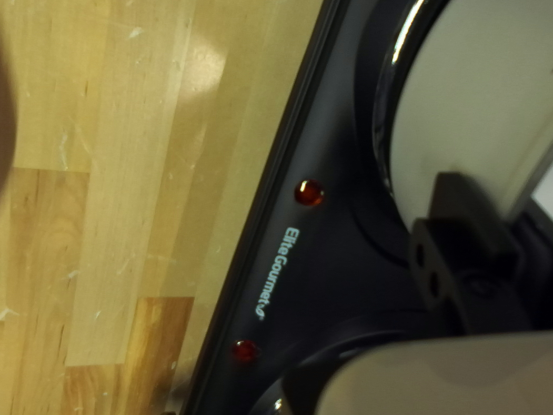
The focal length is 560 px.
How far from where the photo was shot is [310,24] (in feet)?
0.88

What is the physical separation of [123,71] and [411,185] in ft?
0.46

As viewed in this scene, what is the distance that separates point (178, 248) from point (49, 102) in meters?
0.11

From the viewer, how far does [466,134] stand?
15.0 centimetres

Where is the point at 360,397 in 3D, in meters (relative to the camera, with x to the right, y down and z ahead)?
(0.011, 0.024, 0.071)

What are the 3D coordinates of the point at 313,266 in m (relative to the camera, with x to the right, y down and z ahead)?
(0.018, 0.028, 0.267)

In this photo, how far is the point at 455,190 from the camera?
0.471 ft

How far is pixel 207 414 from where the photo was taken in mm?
308

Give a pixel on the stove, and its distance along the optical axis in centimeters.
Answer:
(335, 231), 26.0 centimeters

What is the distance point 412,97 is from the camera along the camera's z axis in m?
0.18

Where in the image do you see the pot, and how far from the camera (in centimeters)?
(482,62), 15.0 centimeters

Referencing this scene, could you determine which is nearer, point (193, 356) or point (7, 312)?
point (7, 312)

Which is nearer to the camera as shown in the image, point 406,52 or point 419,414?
point 419,414

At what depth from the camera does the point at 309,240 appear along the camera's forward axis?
258mm

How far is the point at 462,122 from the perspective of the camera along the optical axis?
5.99 inches

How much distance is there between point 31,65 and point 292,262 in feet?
0.47

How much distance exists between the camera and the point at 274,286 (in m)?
0.27

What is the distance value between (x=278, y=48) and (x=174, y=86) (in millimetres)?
53

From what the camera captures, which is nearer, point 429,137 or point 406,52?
point 429,137
